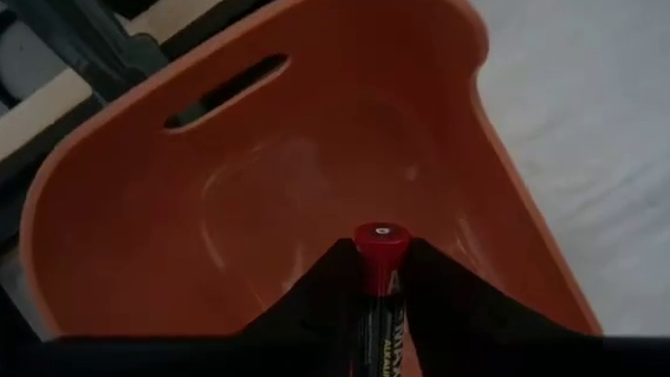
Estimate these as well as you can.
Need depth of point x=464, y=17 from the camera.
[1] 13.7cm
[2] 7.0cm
2
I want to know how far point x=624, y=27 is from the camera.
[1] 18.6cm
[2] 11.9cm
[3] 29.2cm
2
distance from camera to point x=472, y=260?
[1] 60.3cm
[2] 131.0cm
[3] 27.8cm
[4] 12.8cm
4
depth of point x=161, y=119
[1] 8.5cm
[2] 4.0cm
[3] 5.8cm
1
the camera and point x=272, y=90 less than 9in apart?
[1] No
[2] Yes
2
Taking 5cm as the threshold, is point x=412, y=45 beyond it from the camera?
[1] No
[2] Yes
2
